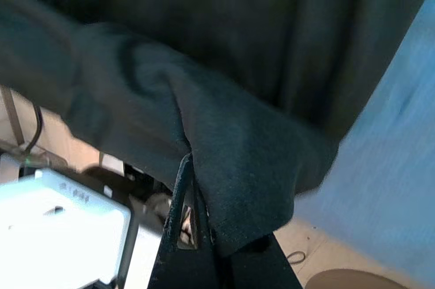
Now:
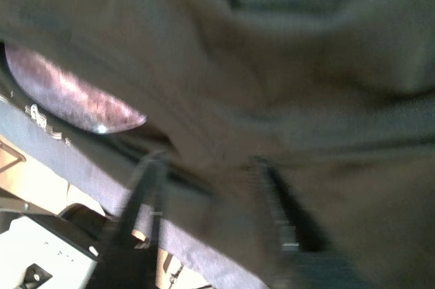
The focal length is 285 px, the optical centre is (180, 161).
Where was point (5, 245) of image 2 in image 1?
[28, 187]
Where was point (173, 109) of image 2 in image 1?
out of view
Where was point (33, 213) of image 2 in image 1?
[54, 167]
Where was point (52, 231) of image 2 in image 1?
[70, 179]
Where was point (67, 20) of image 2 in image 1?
out of view
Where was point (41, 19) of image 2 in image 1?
out of view
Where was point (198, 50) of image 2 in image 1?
out of view
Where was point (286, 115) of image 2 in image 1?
out of view
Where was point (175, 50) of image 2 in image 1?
out of view
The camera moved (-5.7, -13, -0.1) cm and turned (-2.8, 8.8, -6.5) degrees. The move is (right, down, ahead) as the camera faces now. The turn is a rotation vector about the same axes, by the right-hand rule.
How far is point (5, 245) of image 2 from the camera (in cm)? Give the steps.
In image 1: (28, 187)
Lens distortion: small
Without the rotation = (28, 187) rotated by (2.8, -8.8, 6.5) degrees = (-35, 153)
Parallax in y = 153 - 245 = -92 px
Pixels from centre = 153 - 161 = -8 px
Depth = (focal length · move down - pixels from centre · move ahead) / parallax = (285 · (-13) - (-8) · (-0.1)) / (-92) = (-3705 - 0.8) / (-92) = -3705.8 / (-92) = 40.3 cm
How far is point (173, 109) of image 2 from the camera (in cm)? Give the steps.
In image 1: out of view, so can't triangulate
Depth by eye ≈ 14.4 cm
